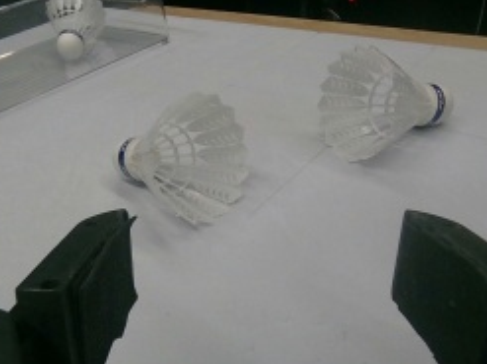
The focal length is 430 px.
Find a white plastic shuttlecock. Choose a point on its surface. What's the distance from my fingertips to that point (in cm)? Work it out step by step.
Where the fingertips would meet: pixel (263, 253), depth ~ 11.2 cm
White plastic shuttlecock: pixel (377, 103), depth ~ 24.9 cm
Ahead = object depth - fingertip depth = 24.9 - 11.2 = 13.7 cm
Right of the fingertips ~ 7.7 cm
Down from the fingertips ~ -7.9 cm
Distance = sqrt(ahead**2 + right**2 + down**2) = sqrt(13.7**2 + 7.7**2 + (-7.9)**2) = 17.6 cm
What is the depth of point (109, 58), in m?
0.423
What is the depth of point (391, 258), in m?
0.189
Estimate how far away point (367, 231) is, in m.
0.205
